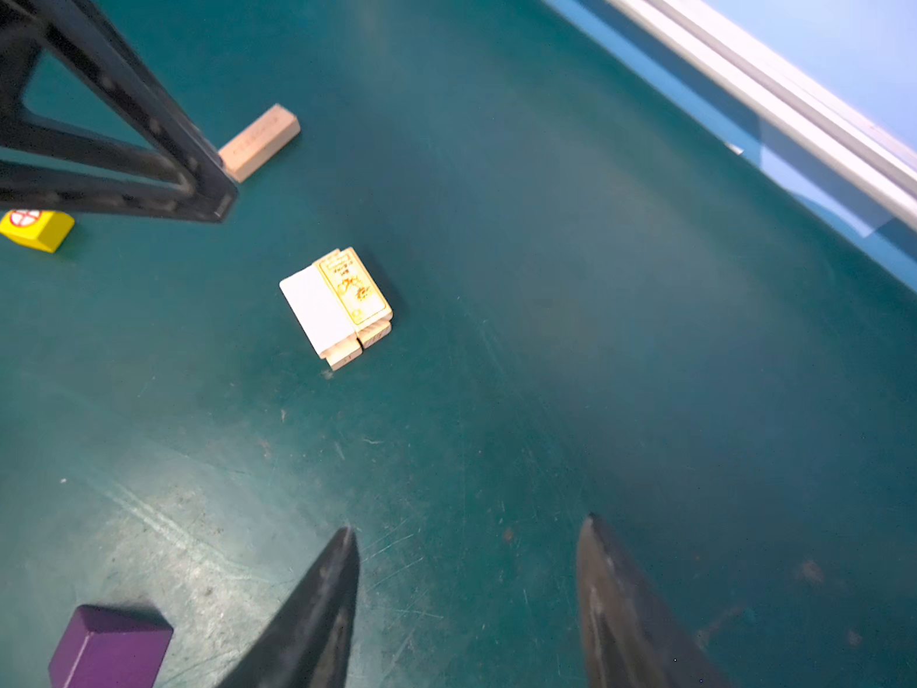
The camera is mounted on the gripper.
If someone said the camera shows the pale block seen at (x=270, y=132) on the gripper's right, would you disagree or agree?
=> disagree
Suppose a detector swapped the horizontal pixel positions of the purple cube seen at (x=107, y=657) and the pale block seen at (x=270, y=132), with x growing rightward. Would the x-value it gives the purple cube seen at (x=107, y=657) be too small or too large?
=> too large
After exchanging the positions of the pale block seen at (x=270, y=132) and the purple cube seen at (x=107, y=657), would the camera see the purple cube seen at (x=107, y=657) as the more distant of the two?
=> yes
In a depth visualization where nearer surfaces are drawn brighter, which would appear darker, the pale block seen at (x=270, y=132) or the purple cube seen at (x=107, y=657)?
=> the pale block
